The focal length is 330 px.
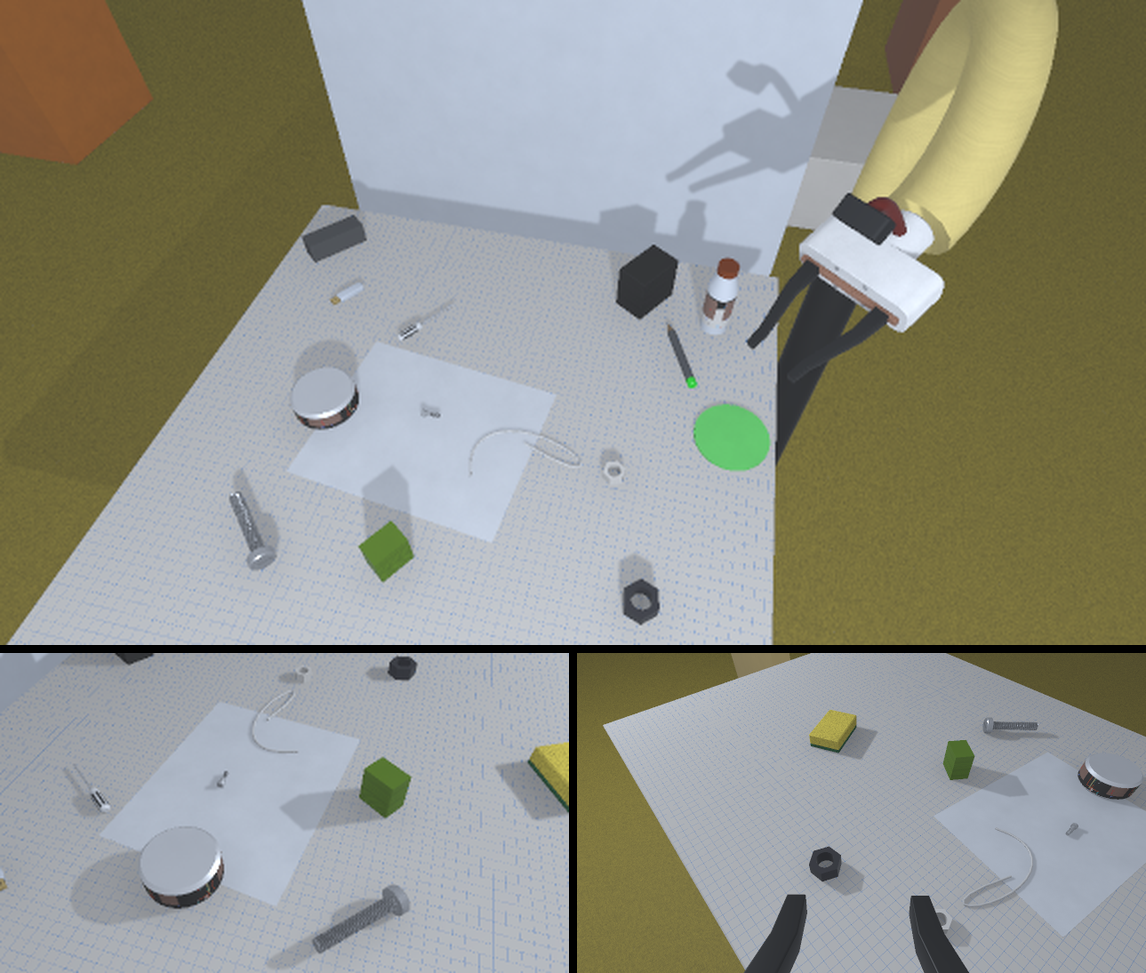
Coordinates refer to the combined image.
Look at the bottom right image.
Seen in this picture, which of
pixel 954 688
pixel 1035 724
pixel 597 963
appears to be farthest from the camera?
pixel 597 963

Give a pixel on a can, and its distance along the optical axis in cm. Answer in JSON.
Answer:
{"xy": [1110, 776], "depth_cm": 52.5}

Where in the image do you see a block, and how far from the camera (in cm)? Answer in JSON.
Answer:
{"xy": [959, 760], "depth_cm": 53.9}

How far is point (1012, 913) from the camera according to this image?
41.2 centimetres

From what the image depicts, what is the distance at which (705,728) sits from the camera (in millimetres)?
677

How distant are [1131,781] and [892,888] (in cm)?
41.8

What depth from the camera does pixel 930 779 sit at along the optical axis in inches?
22.57

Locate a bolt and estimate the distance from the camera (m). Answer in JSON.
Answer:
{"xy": [1071, 828], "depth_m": 0.490}

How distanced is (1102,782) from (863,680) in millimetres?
548

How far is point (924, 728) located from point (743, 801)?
381 millimetres

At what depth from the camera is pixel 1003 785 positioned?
56.2 centimetres

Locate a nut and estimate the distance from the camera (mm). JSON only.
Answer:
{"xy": [823, 857], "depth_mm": 458}

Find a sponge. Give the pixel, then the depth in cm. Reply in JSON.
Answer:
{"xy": [833, 730], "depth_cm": 62.2}

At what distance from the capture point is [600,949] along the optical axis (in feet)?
4.116

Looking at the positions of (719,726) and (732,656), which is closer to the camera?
(719,726)

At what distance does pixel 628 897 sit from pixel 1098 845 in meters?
1.643

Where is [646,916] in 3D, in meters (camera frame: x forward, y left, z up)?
(1.340, 0.871, -0.420)

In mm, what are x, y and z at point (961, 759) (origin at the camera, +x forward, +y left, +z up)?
(539, -163, 88)

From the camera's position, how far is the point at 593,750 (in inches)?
80.97

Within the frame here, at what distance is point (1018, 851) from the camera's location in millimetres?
473

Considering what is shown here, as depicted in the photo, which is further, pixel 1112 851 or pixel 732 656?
pixel 732 656

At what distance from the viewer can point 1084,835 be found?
0.491 meters
